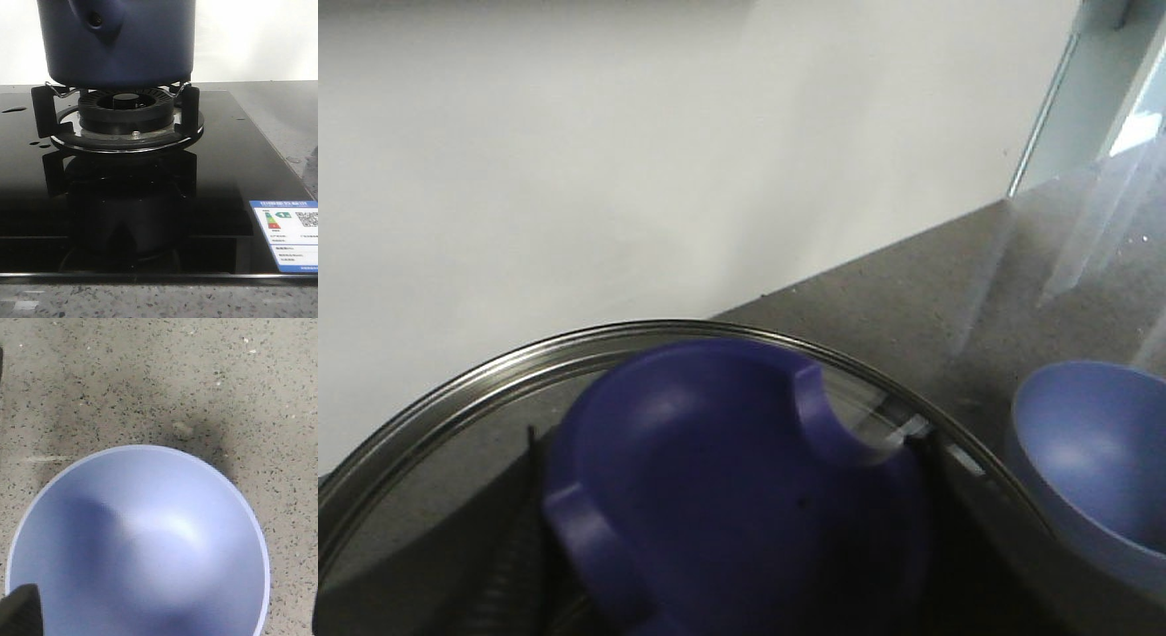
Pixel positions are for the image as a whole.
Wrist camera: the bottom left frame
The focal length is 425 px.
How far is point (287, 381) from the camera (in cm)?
32.5
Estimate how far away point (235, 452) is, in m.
0.318
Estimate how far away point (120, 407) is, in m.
0.339
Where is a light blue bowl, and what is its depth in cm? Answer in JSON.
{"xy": [135, 574], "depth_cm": 30.2}
